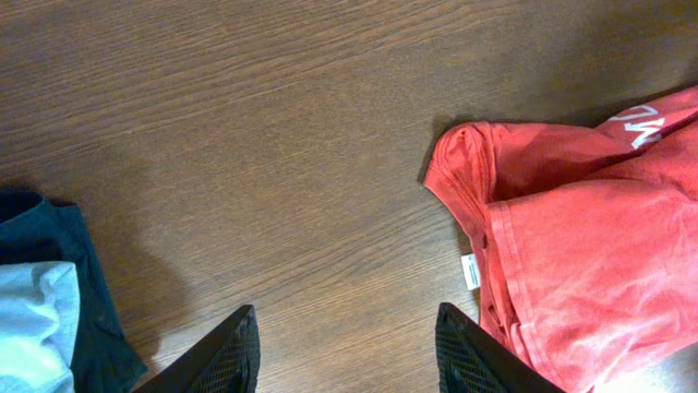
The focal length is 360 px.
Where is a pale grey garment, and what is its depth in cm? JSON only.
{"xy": [39, 294], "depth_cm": 21.1}
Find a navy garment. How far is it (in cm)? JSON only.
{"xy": [45, 235], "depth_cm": 24.6}
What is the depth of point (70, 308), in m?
0.234
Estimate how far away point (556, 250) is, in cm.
25.8
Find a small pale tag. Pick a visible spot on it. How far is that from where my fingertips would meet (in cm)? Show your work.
Where the fingertips would meet: at (347, 322), depth ≈ 9.5 cm
Small pale tag: at (471, 272), depth ≈ 32.1 cm
Forward = object depth - fingertip depth = 32.1 - 9.5 = 22.6 cm
Right of the fingertips ≈ 11.1 cm
Down from the fingertips ≈ 3.5 cm
Total distance = √(forward² + right² + down²) = √(22.6² + 11.1² + 3.5²) = 25.4 cm
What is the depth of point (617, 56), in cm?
30.9
